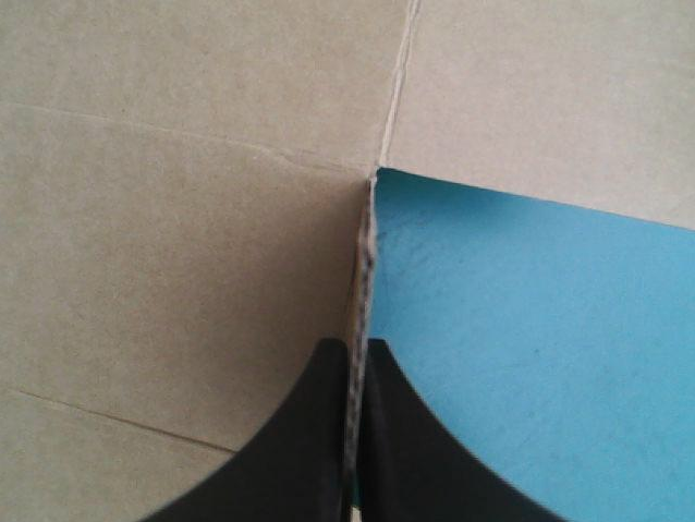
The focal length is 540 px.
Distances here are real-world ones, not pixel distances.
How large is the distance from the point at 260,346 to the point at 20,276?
106mm

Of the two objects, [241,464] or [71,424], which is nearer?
[241,464]

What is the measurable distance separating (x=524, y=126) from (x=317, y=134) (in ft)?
0.30

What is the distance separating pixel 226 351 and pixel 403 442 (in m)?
0.17

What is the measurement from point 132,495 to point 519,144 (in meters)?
0.23

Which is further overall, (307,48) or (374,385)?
(307,48)

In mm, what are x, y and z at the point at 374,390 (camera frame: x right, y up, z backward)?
(5, -23, -95)

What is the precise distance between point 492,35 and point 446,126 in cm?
4.5

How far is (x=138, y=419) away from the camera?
238mm

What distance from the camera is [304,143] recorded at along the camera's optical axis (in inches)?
9.28

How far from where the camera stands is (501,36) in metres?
0.24

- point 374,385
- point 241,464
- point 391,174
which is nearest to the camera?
point 241,464

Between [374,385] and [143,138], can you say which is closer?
[374,385]

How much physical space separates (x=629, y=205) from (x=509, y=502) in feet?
0.71

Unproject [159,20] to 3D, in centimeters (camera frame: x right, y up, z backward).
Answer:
(-8.1, 10.4, -23.0)

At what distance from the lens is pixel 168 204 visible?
0.769 ft

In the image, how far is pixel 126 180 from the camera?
233 millimetres

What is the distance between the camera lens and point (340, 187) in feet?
0.78

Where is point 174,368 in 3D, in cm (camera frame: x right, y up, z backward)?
(-7.5, -4.7, -23.8)

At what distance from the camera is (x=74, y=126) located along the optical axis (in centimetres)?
23.0

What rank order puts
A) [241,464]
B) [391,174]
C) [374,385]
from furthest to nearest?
[391,174] > [374,385] > [241,464]

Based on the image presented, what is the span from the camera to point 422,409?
0.09 metres

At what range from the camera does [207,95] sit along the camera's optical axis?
0.762 ft
